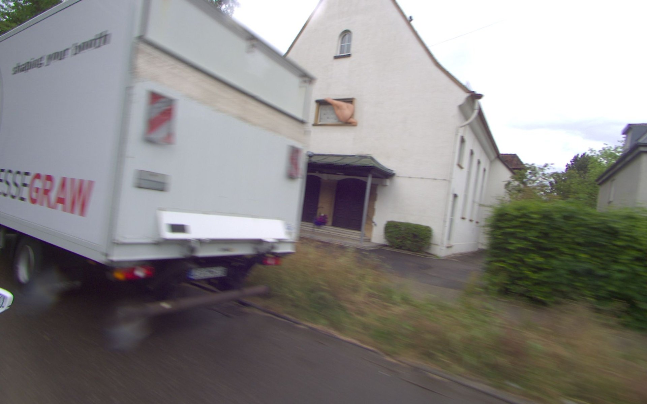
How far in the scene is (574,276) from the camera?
6.31m

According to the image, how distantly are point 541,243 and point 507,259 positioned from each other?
26.6 inches

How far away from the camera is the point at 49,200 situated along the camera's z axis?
3.48 m

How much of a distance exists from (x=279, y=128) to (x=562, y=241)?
231 inches

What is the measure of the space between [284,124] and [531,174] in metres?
21.2

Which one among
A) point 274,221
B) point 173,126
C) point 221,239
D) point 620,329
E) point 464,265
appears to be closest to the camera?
point 173,126

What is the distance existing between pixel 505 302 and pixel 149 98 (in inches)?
280

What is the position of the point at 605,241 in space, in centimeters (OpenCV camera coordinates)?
(512, 54, 607)

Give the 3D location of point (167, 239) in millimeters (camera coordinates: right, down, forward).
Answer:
(-1418, 244, 3001)

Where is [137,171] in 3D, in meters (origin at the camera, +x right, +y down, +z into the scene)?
(-1.53, -0.31, 2.72)

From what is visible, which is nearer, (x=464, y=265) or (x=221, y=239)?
(x=221, y=239)

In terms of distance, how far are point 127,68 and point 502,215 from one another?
7.35m

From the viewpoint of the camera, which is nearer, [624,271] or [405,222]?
[624,271]

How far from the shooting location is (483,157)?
66.7ft

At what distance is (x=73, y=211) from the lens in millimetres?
3197

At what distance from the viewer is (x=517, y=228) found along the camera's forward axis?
23.0ft

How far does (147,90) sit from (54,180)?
1.61 metres

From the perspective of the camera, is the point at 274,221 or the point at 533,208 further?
the point at 533,208

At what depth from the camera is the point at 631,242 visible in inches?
234

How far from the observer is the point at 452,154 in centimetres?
1354

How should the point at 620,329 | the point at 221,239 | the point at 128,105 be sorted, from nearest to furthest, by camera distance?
the point at 128,105 < the point at 221,239 < the point at 620,329

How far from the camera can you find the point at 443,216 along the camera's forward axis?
1363cm

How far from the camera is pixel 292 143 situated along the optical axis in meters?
4.60
